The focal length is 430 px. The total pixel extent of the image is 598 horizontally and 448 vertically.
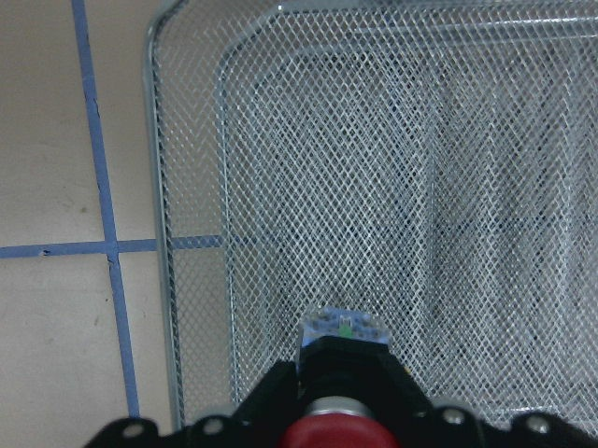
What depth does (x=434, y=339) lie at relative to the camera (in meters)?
0.315

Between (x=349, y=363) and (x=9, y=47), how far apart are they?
14.21 inches

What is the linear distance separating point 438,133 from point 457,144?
0.049 feet

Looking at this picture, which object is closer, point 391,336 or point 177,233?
point 391,336

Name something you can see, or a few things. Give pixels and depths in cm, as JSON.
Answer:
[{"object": "shelf", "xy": [420, 187], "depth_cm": 30.3}]

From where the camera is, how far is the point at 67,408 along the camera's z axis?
38.5 centimetres

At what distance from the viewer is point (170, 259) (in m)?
0.208

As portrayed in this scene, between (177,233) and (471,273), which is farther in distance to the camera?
(177,233)

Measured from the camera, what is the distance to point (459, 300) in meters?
0.311

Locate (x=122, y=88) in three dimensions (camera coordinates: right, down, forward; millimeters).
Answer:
(-142, -104, 337)

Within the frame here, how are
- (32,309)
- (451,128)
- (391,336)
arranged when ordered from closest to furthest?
(451,128)
(391,336)
(32,309)

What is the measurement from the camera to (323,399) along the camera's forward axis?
13.3 centimetres

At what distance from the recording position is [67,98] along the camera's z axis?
0.340 meters

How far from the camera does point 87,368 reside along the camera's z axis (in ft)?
1.239

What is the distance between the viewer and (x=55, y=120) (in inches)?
13.51

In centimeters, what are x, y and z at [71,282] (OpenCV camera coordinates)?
(-19.7, 5.2, 36.5)

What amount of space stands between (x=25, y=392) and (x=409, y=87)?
41.4 centimetres

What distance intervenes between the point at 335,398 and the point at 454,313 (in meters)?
0.205
